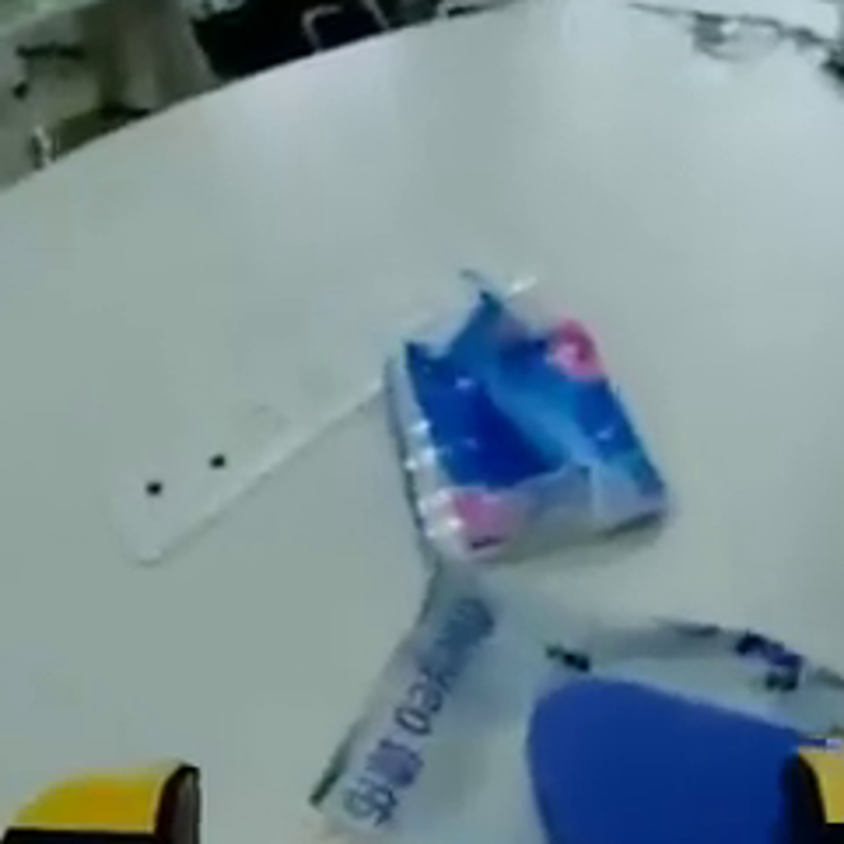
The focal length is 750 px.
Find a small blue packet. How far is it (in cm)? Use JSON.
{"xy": [520, 446], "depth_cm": 30.6}
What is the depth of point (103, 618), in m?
0.281
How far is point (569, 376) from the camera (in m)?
0.368
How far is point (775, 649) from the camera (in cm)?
25.0
